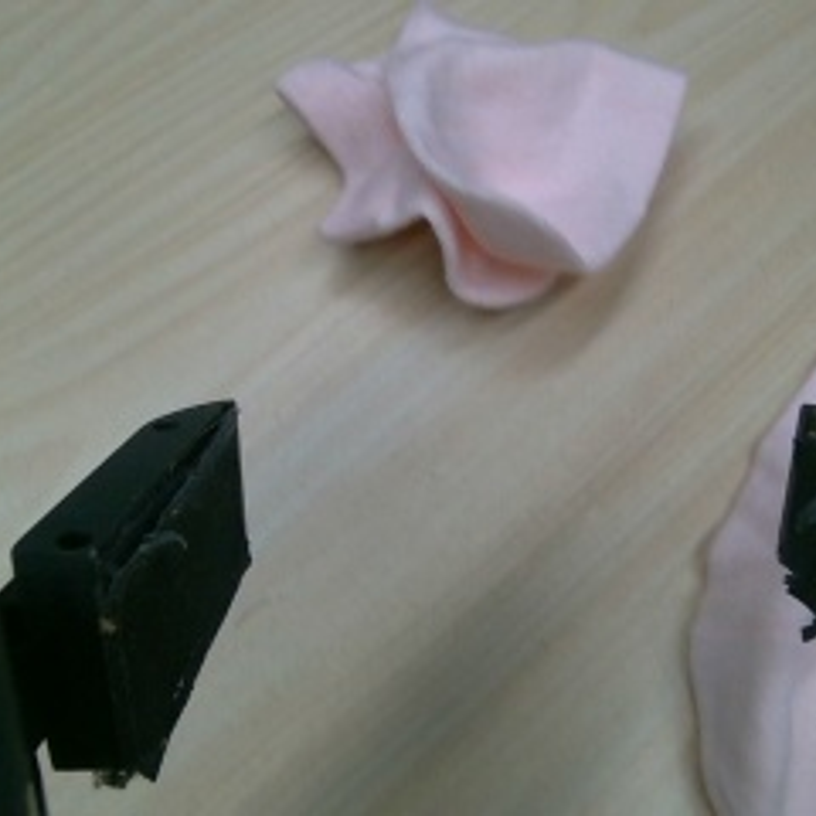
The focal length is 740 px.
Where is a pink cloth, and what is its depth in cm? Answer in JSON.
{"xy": [494, 137], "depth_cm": 18.9}
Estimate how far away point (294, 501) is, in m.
0.168
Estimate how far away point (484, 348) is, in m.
0.184
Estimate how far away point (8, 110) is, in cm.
21.3
